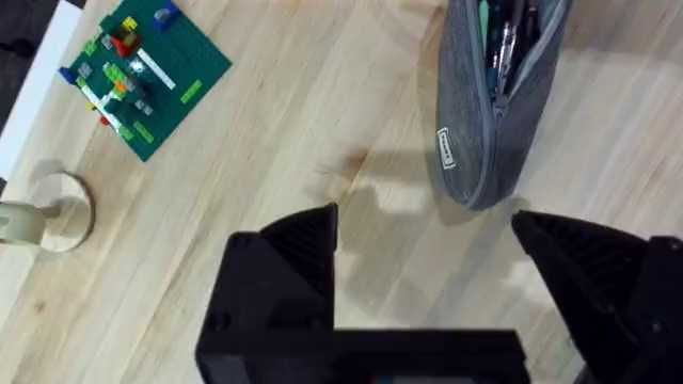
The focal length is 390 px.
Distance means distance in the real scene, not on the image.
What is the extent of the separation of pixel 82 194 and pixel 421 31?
449 millimetres

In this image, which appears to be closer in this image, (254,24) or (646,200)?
(646,200)

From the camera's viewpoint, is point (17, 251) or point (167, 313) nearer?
point (167, 313)

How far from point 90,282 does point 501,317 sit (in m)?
0.489

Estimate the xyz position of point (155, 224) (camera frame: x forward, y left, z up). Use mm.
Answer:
(472, 223, -35)

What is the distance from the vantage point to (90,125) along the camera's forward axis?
490 millimetres

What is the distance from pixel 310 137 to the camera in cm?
43.3

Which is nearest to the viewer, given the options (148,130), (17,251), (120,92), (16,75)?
(120,92)

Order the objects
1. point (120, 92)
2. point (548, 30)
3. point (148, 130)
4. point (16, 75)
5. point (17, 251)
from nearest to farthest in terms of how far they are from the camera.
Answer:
point (548, 30) → point (120, 92) → point (148, 130) → point (17, 251) → point (16, 75)

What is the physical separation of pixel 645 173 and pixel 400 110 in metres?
0.239

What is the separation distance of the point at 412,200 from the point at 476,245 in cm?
8.0

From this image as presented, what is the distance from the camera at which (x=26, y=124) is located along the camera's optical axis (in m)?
0.540

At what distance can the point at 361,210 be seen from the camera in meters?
0.422

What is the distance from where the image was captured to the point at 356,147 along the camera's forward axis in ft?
1.387

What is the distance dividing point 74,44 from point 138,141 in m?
0.157

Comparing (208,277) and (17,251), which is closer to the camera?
(208,277)

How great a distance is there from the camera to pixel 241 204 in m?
0.450

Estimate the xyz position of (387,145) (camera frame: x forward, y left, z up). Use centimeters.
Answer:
(41.6, -5.3, 5.4)

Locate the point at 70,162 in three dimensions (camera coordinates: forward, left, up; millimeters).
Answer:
(497, 342, 43)

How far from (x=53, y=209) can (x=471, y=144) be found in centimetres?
50.3

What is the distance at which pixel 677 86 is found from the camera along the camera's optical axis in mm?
363

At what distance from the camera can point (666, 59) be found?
0.365 meters

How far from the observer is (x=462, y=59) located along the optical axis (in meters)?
0.324
